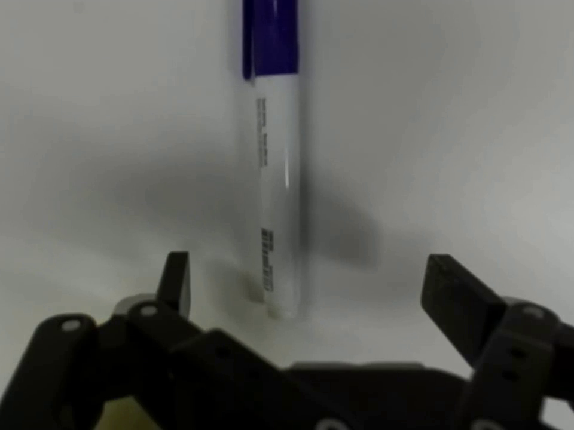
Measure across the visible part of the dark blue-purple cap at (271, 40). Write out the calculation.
Actual size ≈ 1.9 cm
Opposite edges: (243, 40), (298, 40)
Size in pixels = 298 - 243 = 55 px
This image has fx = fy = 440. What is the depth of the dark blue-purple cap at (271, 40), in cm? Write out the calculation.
Distance = focal length * actual size / size in pixels = 440 * 1.9 / 55 = 15.2 cm
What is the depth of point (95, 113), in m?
0.165
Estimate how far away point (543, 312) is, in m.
0.115
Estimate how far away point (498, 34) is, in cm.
15.7
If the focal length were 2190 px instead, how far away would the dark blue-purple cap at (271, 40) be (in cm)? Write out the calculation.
Distance = focal length * actual size / size in pixels = 2190 * 1.9 / 55 = 75.7 cm
